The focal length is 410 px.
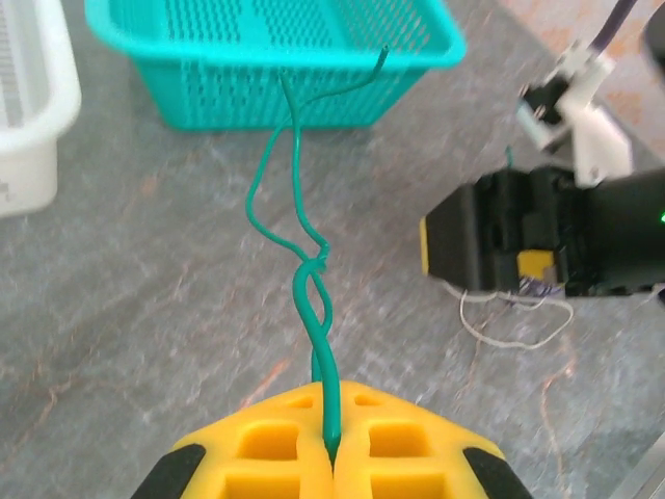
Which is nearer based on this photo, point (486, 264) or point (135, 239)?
point (486, 264)

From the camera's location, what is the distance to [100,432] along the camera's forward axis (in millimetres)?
229

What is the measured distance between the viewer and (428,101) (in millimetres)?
441

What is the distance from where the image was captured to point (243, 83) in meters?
0.28

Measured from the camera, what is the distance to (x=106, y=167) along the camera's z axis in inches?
12.12

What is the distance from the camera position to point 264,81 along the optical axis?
0.28 meters

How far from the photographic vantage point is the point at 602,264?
198 millimetres

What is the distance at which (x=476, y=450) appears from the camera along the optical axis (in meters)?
0.06

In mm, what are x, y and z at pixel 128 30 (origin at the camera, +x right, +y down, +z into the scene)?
(-137, -151, 278)

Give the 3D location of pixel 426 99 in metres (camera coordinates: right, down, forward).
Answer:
(0.107, -0.164, 0.441)

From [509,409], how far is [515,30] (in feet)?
1.69

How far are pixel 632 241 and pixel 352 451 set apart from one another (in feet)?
0.60

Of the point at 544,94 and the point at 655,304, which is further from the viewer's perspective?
the point at 655,304

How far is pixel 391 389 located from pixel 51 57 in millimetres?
282

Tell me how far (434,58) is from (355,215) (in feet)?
0.43

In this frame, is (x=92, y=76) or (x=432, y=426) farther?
(x=92, y=76)

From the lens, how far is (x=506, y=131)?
1.476 ft

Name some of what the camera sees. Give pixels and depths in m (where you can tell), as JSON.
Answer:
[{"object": "hair-thin green plastic-coated wire", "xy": [314, 312]}, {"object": "teal perforated plastic basket", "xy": [229, 94], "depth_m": 0.293}]
